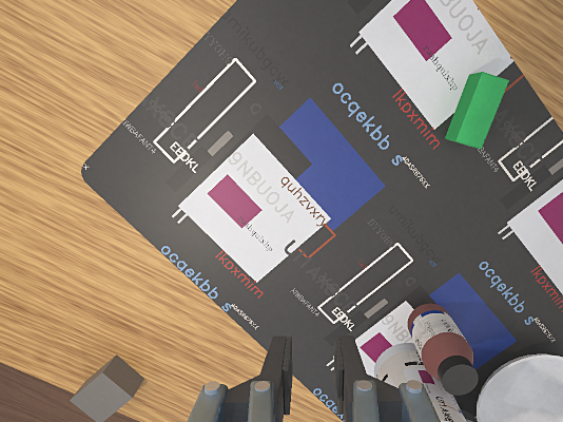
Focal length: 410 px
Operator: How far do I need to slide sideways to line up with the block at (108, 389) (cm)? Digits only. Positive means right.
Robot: -20.6
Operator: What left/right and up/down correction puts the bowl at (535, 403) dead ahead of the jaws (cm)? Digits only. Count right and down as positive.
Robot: 24.7, 21.2
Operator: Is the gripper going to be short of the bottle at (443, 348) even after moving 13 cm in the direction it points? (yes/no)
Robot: Yes
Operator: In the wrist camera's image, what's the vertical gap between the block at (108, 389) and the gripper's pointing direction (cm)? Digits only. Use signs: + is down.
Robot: 17.1
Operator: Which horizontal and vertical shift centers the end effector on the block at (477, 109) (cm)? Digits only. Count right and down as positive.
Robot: 13.4, -9.9
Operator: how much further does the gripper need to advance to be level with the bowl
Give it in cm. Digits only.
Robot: 24.6
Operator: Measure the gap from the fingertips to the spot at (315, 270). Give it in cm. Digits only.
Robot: 25.0
